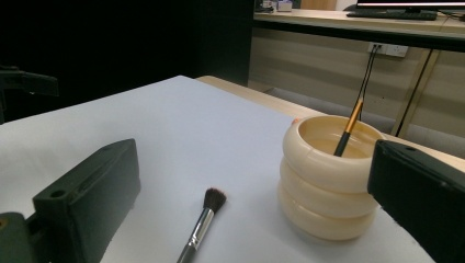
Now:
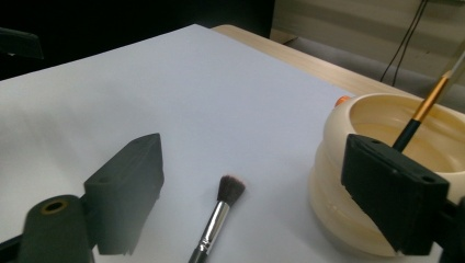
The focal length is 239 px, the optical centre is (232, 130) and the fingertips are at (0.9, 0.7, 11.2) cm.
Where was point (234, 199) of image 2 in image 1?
[217, 207]
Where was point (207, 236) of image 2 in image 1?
[195, 234]
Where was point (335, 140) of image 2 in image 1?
[292, 151]
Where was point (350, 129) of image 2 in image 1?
[304, 143]
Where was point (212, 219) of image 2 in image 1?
[199, 222]
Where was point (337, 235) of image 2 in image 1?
[301, 227]
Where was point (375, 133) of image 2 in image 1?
[323, 146]
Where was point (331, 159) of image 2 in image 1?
[290, 164]
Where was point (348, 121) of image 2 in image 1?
[299, 136]
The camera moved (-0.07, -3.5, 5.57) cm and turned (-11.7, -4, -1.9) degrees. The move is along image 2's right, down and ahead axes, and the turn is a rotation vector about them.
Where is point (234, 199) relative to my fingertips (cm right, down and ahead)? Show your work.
Same point in image 1: (217, 207)
Lens distortion: small
Without the rotation = (217, 207) rotated by (11.7, 4, 1.9) degrees = (232, 155)
Shift in y = 155 - 199 = -44 px
Pixels from centre = 155 - 130 = 25 px
Depth = (focal length · move down - pixels from centre · move ahead) / shift = (239 · (-3.5) - 25 · 5.57) / (-44) = (-836.5 - 139.25) / (-44) = -975.75 / (-44) = 22.2 cm
Right of the camera = (x - centre x) · depth / focal length = (234 - 232) · 22.2 / 239 = 0.2 cm
Down from the camera = (y - centre y) · depth / focal length = (199 - 130) · 22.2 / 239 = 6.4 cm
From the fingertips = (right, down, depth) - fingertips = (0.2, 6.4, 22.2) - (0.9, 0.7, 11.2) = (-0.7, 5.7, 11.0) cm
Between the fingers? no
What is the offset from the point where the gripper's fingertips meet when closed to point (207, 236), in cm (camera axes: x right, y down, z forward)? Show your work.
Same point in image 1: (195, 234)
Lens distortion: small
Without the rotation = (195, 234) rotated by (11.7, 4, 1.9) degrees = (211, 178)
Shift in y = 178 - 236 = -58 px
Pixels from centre = 178 - 130 = 48 px
Depth = (focal length · move down - pixels from centre · move ahead) / shift = (239 · (-3.5) - 48 · 5.57) / (-58) = (-836.5 - 267.36) / (-58) = -1103.86 / (-58) = 19.0 cm
Right of the camera = (x - centre x) · depth / focal length = (207 - 232) · 19.0 / 239 = -2.0 cm
Down from the camera = (y - centre y) · depth / focal length = (236 - 130) · 19.0 / 239 = 8.4 cm
From the fingertips = (right, down, depth) - fingertips = (-2.0, 8.4, 19.0) - (0.9, 0.7, 11.2) = (-2.9, 7.7, 7.8) cm
Between the fingers? no
